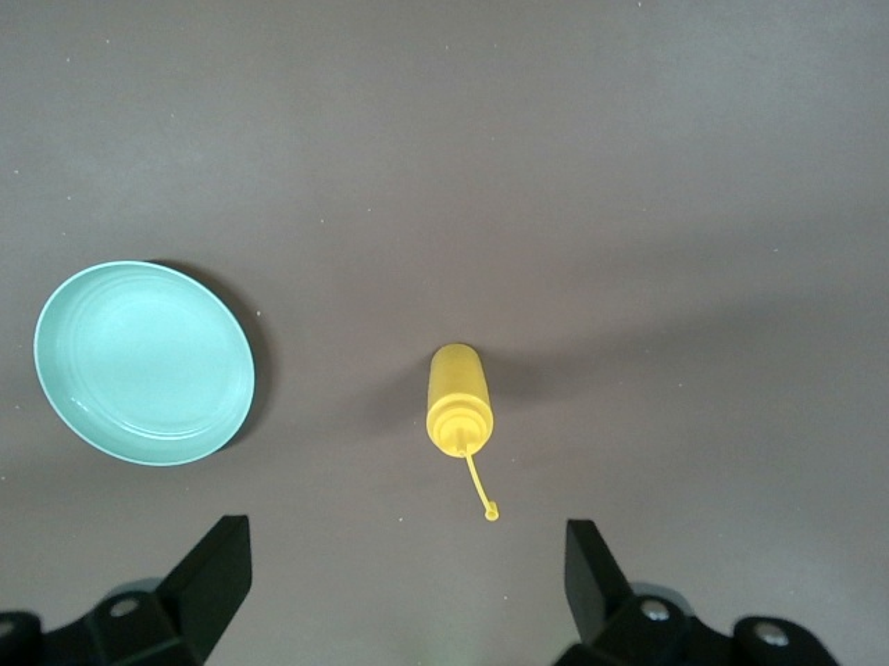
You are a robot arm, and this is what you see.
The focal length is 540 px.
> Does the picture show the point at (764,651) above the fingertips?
No.
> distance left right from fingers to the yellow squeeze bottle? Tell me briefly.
About 2.1 cm right, I think.
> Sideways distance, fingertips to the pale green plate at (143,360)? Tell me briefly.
About 27.3 cm left, I think.
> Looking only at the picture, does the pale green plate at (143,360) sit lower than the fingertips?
No.
